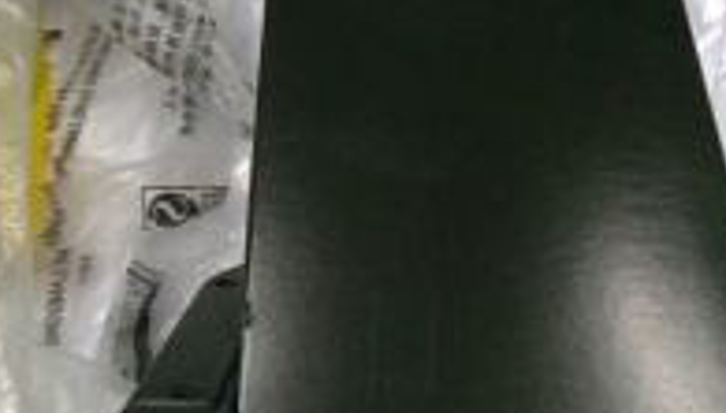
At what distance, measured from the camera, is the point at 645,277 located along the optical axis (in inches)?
2.45

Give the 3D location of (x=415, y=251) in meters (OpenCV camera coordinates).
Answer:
(0.004, 0.004, 0.065)

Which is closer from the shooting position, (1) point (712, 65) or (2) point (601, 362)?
(2) point (601, 362)

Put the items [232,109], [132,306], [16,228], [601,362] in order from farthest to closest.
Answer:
[232,109]
[132,306]
[16,228]
[601,362]

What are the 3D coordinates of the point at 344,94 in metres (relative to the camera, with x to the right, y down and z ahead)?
(-0.002, -0.010, 0.074)

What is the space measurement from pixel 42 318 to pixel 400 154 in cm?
14.5

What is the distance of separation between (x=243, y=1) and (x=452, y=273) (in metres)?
0.174

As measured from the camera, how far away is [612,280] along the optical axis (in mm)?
62

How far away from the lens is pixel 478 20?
79 mm

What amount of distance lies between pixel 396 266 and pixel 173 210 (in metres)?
0.148

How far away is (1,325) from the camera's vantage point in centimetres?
14.8

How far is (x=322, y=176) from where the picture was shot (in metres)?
0.069

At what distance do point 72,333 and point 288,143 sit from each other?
0.136 metres

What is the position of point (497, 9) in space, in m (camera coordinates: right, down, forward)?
(0.013, -0.019, 0.079)

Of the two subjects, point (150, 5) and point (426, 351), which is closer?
point (426, 351)

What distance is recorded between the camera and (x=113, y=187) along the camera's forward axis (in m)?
0.204

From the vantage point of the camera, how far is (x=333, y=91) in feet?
0.244

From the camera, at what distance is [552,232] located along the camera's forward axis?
0.065 meters

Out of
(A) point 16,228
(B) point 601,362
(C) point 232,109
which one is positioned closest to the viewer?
(B) point 601,362

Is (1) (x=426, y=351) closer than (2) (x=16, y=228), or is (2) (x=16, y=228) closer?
(1) (x=426, y=351)

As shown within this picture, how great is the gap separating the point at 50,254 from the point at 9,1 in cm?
6.4

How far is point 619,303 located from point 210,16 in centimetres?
17.1

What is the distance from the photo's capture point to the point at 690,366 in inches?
2.29
